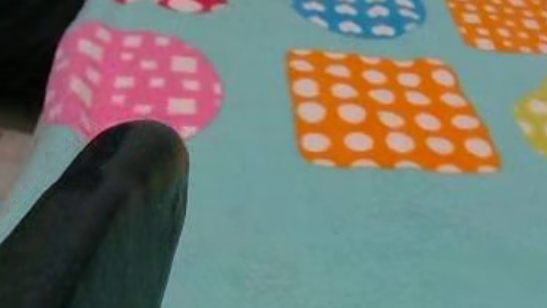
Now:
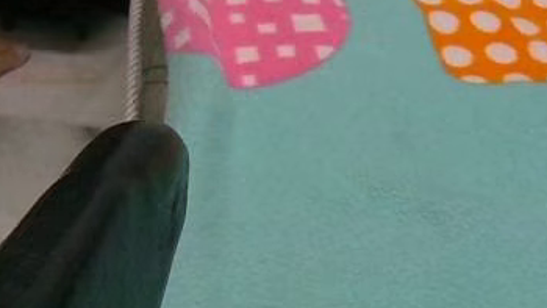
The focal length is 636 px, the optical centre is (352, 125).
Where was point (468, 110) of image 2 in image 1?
[308, 189]
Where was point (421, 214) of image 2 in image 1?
[228, 277]
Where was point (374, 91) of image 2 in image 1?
[223, 167]
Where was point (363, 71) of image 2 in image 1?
[219, 149]
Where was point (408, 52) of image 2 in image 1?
[269, 136]
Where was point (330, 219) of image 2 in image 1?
hidden
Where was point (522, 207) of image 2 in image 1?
[330, 277]
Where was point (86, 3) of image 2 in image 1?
hidden
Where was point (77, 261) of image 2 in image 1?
on the gripper
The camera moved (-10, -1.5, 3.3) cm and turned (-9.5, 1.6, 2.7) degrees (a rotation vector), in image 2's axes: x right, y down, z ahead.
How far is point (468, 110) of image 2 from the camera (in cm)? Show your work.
Same point in image 1: (308, 189)
Lens distortion: small
With the camera's turn undone = (308, 189) rotated by (9.5, -1.6, -2.7) degrees = (291, 86)
Shift in x = 291 − 468 = -177 px
Pixels from centre = 291 − 352 = -61 px
Depth = (focal length × move right − pixels from centre × move ahead) ÷ shift = (636 × (-10) − (-61) × 3.3) ÷ (-177) = (-6360 − (-201.3)) ÷ (-177) = -6158.7 ÷ (-177) = 34.8 cm
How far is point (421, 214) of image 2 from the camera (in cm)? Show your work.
Same point in image 1: (228, 277)
Lens distortion: small
With the camera's turn undone = (228, 277) rotated by (9.5, -1.6, -2.7) degrees = (218, 175)
Shift in x = 218 − 421 = -203 px
Pixels from centre = 218 − 352 = -134 px
Depth = (focal length × move right − pixels from centre × move ahead) ÷ shift = (636 × (-10) − (-134) × 3.3) ÷ (-203) = (-6360 − (-442.2)) ÷ (-203) = -5917.8 ÷ (-203) = 29.2 cm
